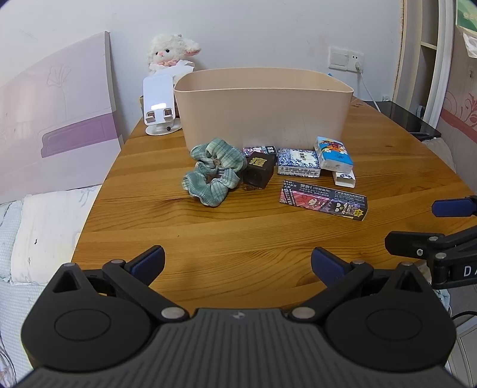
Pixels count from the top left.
Which side edge of the image, left or right, would the white box at (x=345, y=178) reach first if pushed sideways along the shortest route out?

right

Suppose a toy car drives from the blue tissue pack straight to the photo's right side. Does it have to cross the middle of the photo?

no

